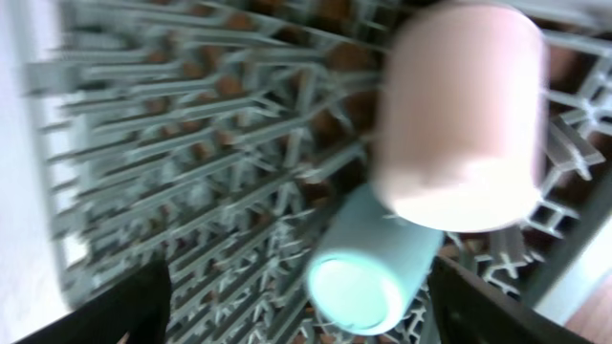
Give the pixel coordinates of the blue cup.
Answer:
(368, 253)

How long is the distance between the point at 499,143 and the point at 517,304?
0.075m

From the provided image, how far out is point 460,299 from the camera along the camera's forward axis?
0.082 meters

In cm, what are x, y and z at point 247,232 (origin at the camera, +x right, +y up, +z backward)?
(-5.8, -6.5, -32.4)

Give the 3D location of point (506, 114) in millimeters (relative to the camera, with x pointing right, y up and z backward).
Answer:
(85, 23, -128)

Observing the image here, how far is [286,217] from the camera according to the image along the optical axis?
0.970 feet

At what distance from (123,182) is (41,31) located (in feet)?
0.735

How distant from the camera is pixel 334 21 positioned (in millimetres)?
220

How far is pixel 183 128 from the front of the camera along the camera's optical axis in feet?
1.082

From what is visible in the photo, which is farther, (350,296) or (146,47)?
(146,47)

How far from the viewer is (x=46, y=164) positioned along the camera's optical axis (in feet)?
1.165

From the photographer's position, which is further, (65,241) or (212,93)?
(65,241)

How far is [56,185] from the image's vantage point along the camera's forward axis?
0.374 meters

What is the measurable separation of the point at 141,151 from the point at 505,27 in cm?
36.9

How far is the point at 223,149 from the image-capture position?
12.44 inches

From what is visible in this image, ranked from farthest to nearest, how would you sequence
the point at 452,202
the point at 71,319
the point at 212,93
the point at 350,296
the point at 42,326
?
the point at 42,326, the point at 212,93, the point at 350,296, the point at 452,202, the point at 71,319

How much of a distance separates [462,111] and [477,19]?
0.046 meters

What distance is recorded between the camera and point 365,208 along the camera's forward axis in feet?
0.628
